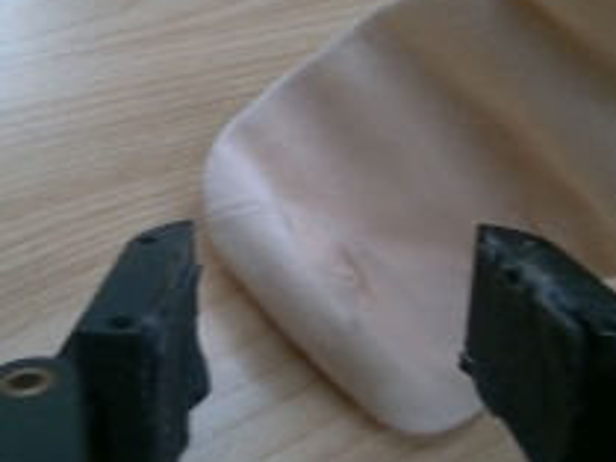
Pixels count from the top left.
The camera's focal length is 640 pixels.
Question: Depth to the spot at 160,107, please. I need it in inches.
Answer: 6.4

Question: How far is the spot at 579,101 to the spot at 160,107 (inches)?
Answer: 3.8

Question: Would you say the spot at 555,180 is behind the spot at 42,142, depth-wise, from the camera's view?
Answer: No

Question: If you stretched a string from the spot at 178,30 straight to the spot at 534,86, how long would it be (inches)?
Answer: 4.1

